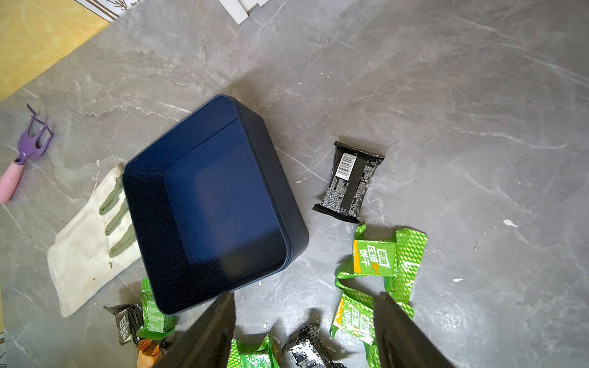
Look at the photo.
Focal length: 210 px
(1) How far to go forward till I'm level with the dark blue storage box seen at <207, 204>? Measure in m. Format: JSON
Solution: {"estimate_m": 0.186}
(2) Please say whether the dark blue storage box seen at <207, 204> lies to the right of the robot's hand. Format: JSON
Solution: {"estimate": false}
